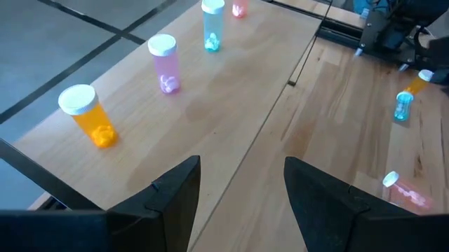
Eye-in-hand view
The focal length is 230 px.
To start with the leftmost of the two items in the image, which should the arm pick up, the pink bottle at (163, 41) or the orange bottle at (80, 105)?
the orange bottle
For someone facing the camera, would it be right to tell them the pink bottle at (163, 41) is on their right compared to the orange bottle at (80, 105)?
no
